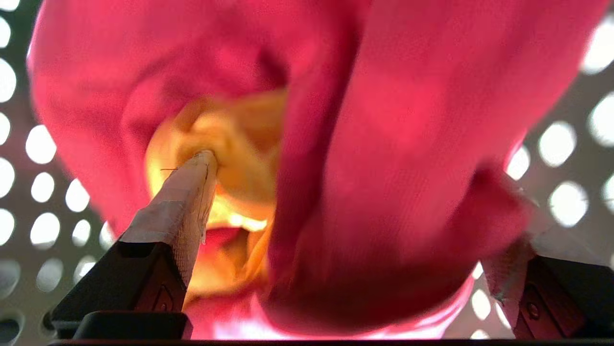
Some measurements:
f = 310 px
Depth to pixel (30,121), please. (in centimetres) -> 17.2 centimetres.
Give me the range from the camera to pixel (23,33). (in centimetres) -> 16.5 centimetres.
